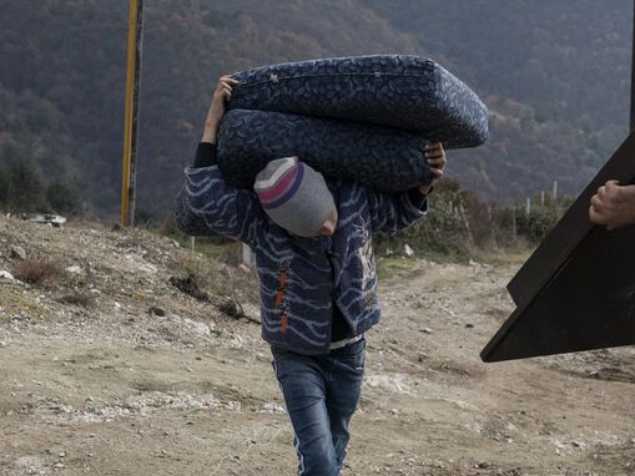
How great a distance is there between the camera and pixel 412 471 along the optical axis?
5.47m

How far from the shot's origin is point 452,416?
22.2 feet

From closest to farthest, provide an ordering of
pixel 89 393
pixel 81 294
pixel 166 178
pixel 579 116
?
pixel 89 393 < pixel 81 294 < pixel 166 178 < pixel 579 116

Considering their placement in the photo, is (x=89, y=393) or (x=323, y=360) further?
(x=89, y=393)

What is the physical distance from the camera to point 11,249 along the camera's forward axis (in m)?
9.19

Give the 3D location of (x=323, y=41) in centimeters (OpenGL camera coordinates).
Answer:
(31, 945, -6274)

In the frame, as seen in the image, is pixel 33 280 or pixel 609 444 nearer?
pixel 609 444

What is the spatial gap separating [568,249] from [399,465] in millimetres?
2286

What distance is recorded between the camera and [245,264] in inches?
443

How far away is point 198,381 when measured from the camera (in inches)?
270

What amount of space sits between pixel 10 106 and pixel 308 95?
57736 millimetres

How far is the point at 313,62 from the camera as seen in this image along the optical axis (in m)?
3.65

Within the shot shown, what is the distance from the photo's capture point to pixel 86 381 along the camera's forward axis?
6.55m

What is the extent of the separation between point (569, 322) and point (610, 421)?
3439 mm

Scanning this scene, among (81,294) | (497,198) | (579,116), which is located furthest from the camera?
(579,116)

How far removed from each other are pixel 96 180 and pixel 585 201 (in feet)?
167

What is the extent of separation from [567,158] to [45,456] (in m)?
40.8

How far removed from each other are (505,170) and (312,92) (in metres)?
40.0

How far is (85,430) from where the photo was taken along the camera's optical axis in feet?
18.4

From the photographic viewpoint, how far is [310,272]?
3.60 m

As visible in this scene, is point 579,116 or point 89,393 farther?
point 579,116

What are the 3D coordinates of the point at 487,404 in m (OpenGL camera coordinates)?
(0.94, -0.92, -7.25)

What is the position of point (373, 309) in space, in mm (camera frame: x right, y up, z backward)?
(162, -205, -3764)
